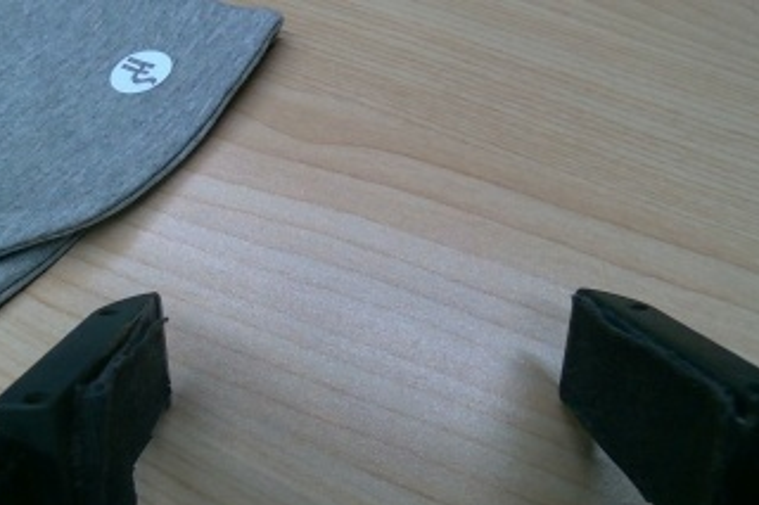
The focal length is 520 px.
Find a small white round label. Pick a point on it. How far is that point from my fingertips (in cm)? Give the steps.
Where the fingertips would meet: at (362, 314), depth ≈ 11.2 cm
Small white round label: at (141, 69), depth ≈ 14.8 cm
Ahead = object depth − fingertip depth = 14.8 − 11.2 = 3.6 cm
Right of the fingertips ≈ -6.1 cm
Down from the fingertips ≈ -6.8 cm
Distance = √(ahead² + right² + down²) = √(3.6² + (-6.1)² + (-6.8)²) = 9.8 cm
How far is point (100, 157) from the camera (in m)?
0.133
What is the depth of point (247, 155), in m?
0.137
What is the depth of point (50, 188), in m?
0.128
